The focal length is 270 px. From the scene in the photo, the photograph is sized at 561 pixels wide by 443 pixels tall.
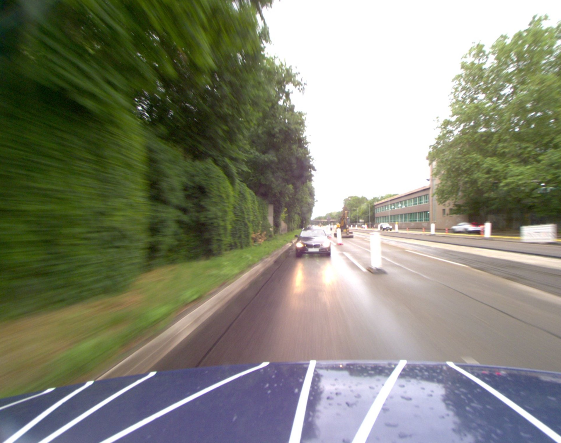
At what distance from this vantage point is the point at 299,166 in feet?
91.6

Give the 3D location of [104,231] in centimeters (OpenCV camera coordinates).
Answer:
(-330, 21, 559)

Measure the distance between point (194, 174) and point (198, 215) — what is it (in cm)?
187

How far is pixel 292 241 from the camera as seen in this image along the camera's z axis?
2453cm

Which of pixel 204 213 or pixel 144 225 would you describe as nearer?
pixel 144 225

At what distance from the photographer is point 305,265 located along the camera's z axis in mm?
11114

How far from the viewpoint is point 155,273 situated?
9018 mm

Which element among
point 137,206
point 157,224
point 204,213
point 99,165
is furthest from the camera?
point 204,213

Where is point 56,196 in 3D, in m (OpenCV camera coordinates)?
(-3.55, -0.40, 4.82)

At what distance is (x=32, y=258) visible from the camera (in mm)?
4574

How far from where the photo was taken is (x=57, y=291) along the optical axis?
4.82 m

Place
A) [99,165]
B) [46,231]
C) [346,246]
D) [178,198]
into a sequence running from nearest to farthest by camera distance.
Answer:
[46,231] → [99,165] → [178,198] → [346,246]

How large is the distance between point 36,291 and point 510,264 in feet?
42.8

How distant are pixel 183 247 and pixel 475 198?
42479 millimetres

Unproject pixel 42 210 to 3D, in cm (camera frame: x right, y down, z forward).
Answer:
(-366, -17, 471)

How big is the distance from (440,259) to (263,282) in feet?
26.9

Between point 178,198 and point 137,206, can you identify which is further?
point 178,198

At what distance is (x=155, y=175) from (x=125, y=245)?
8.85 ft

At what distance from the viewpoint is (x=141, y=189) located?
23.8 feet

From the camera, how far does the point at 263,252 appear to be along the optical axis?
14.4 metres

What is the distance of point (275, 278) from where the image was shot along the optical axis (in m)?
8.74

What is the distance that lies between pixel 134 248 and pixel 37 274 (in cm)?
224

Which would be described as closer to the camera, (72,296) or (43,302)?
(43,302)
